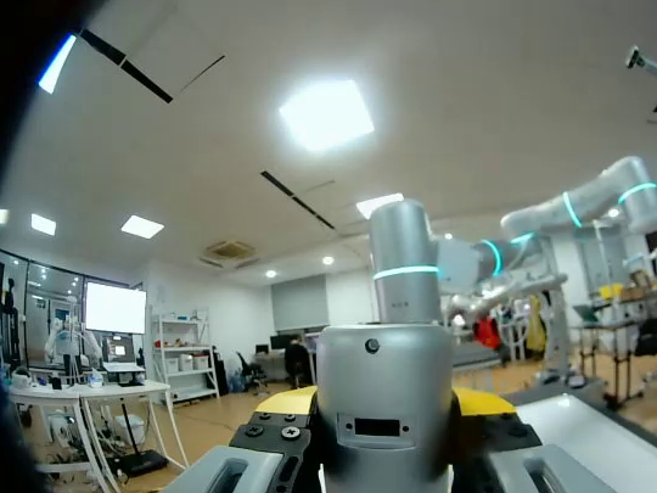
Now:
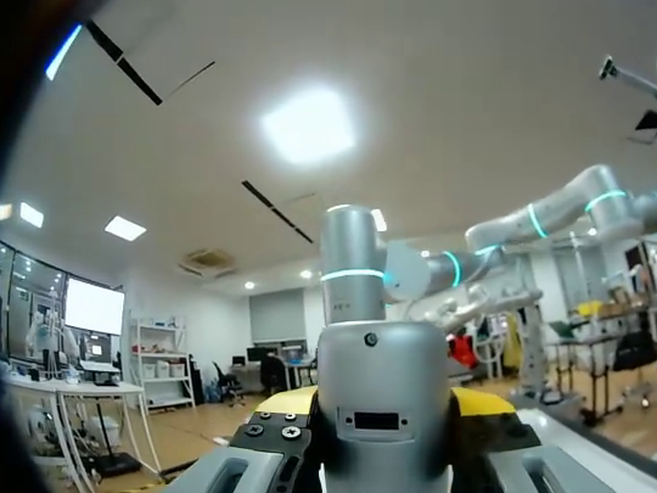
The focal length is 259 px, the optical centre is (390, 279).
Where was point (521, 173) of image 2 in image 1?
[541, 154]
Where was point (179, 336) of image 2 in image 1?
[202, 329]
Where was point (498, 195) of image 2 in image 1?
[518, 176]
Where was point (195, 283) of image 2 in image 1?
[215, 274]
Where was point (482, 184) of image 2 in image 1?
[502, 166]
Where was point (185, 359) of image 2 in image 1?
[208, 351]
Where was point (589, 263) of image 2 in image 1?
[609, 245]
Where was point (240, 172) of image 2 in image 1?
[257, 163]
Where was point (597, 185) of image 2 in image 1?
[631, 177]
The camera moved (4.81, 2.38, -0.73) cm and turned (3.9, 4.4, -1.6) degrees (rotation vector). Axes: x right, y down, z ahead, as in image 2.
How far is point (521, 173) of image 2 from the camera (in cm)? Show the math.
Same point in image 1: (541, 154)
Lens distortion: too large to triangulate
Depth ≈ 261.0 cm
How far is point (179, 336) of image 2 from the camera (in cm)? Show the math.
Same point in image 1: (202, 329)
Lens distortion: too large to triangulate
Depth ≈ 357.0 cm
